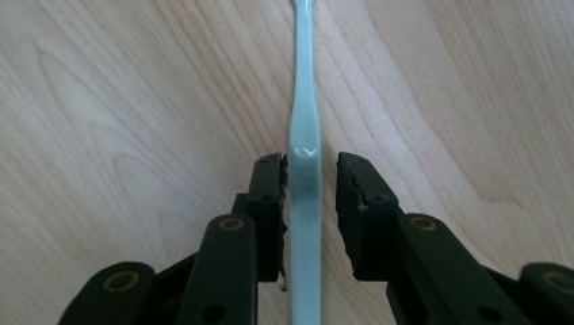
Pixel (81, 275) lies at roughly 12.6 centimetres from the camera.
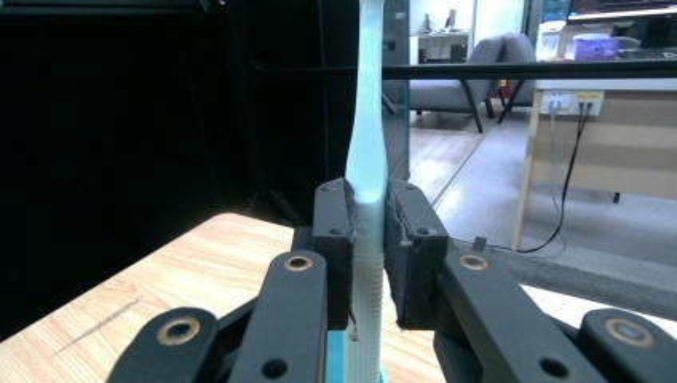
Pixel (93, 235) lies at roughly 102.0 centimetres from the camera.
